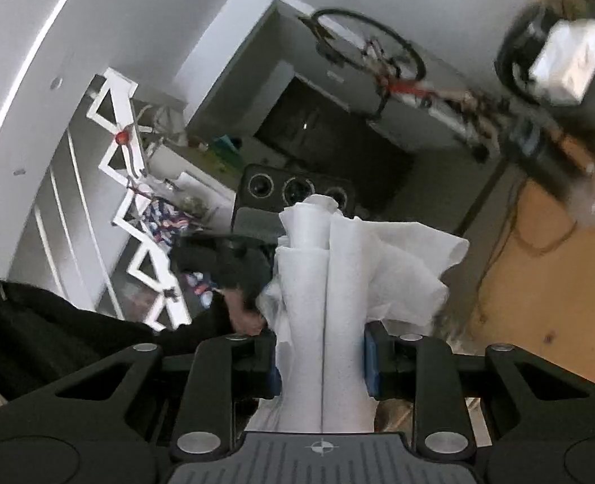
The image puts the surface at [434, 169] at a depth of 4.10 m.
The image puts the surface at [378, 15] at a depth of 2.00 m.
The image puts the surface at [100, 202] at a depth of 1.99 m.
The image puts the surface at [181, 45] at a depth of 2.35 m.
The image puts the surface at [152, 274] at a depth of 2.02 m.
